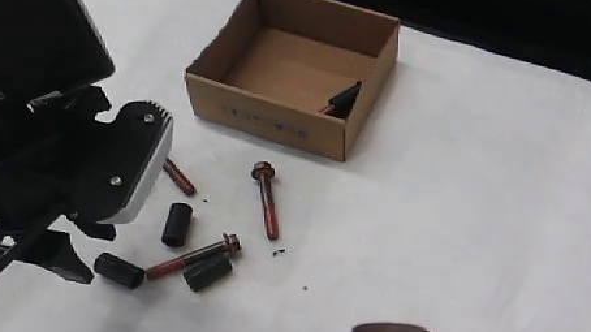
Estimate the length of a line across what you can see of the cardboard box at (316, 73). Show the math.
Actual size ≈ 15.6 cm
Opposite edges: (211, 43), (378, 92)
Apparent size = sqrt((378 - 211)^2 + (92 - 43)^2) = 174 px
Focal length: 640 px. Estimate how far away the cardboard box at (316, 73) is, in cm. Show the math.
Distance from the camera = focal length * actual size / apparent size = 640 * 15.6 / 174 = 57.4 cm
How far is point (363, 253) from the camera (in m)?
0.515
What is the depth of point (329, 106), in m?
0.586
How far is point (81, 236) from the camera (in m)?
0.511
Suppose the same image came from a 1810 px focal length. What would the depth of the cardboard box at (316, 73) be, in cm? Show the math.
Distance from the camera = focal length * actual size / apparent size = 1810 * 15.6 / 174 = 162.3 cm
